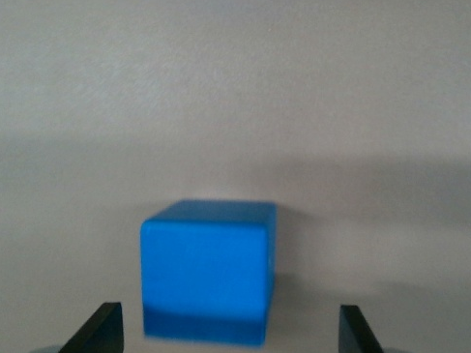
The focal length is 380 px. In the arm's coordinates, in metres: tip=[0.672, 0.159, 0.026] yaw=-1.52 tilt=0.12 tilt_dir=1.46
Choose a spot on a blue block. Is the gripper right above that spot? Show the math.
Blue block: at (206, 270)
Spot straight below the gripper: (235, 314)
Gap right in the image ≈ -0.006 m
Gap up in the image ≈ 0.027 m
Image right, in the arm's axes = (cos(yaw), sin(yaw)) = (cos(-1.52), sin(-1.52)) = (0.051, -0.999)
Image up, in the arm's axes = (-sin(yaw), cos(yaw)) = (0.999, 0.051)
Move = gap right × image right + gap up × image up = -0.006 × (0.051, -0.999) + 0.027 × (0.999, 0.051) = (0.027, 0.007) m
Goal = tip + move = (0.672, 0.159) + (0.027, 0.007) = (0.699, 0.166) m
Distance to move = √(0.027² + 0.007²) = 0.028 m
Lined up (within 0.02 m)? 0.028 ≥ 0.02, so no
